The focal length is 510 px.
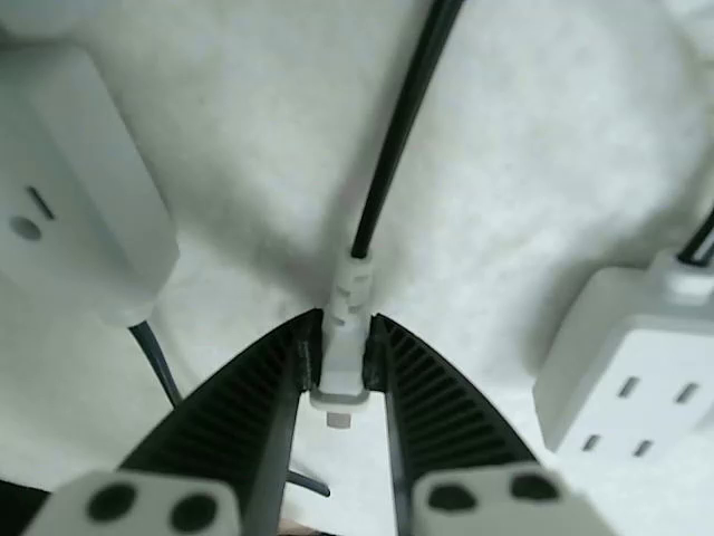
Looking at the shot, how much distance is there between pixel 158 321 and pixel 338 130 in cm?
8.0

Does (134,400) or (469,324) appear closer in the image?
(469,324)

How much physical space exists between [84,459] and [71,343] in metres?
0.09

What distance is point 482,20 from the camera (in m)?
0.08

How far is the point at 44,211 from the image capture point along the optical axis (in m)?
0.09

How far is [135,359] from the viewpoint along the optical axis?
15.4 cm

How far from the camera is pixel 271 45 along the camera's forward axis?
0.09 m

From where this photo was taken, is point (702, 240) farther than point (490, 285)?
No

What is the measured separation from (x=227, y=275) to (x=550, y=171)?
0.08 metres

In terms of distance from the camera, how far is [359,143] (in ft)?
0.32

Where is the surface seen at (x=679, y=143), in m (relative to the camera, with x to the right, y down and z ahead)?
(0.058, -0.021, 0.089)

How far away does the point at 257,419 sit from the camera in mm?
92

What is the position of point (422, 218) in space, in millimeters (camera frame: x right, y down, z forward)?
(15, -9, 107)

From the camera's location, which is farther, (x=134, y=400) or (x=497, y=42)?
(x=134, y=400)

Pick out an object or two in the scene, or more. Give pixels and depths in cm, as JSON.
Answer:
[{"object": "white two-prong plug", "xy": [337, 362], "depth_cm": 12.1}]

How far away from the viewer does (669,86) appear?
8.3 cm

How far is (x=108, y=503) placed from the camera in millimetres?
70

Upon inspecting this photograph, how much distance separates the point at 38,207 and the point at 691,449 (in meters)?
0.19
